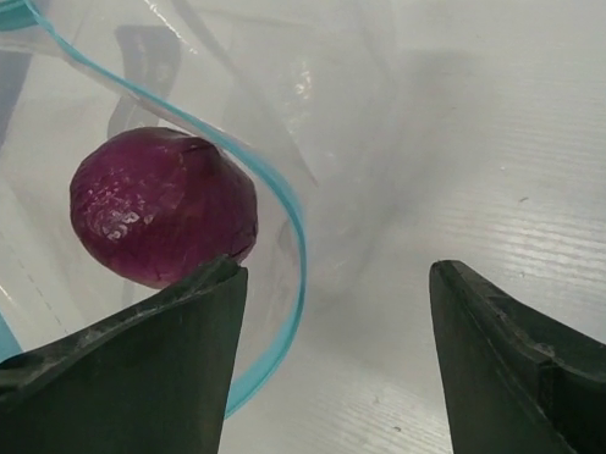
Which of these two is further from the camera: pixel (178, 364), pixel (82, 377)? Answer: pixel (178, 364)
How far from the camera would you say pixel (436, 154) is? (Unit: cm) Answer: 35.1 centimeters
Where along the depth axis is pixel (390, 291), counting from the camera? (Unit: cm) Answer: 35.3 centimeters
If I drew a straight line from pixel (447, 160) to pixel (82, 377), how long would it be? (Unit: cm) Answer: 31.2 centimeters
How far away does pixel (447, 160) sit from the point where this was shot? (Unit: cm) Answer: 34.7 centimeters
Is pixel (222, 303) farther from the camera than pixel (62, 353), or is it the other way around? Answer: pixel (222, 303)
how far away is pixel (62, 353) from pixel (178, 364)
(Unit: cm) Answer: 2.1 centimeters
